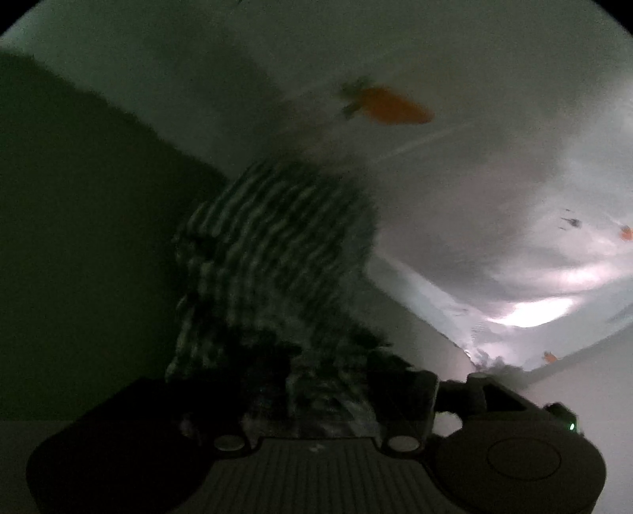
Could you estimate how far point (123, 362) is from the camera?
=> 13.1 centimetres.
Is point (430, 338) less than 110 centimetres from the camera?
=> Yes.
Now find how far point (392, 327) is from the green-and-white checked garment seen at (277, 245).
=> 24.1 centimetres.
